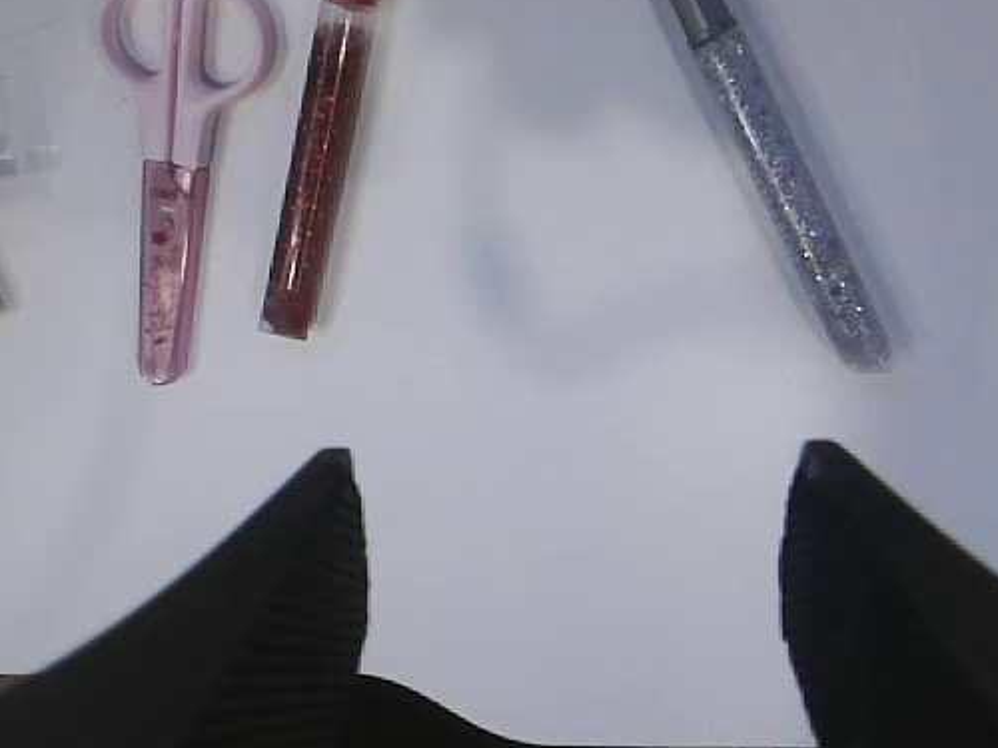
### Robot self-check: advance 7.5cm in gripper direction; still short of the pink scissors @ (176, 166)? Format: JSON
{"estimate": true}

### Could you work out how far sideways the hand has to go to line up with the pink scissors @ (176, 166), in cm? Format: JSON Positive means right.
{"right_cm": -11.1}

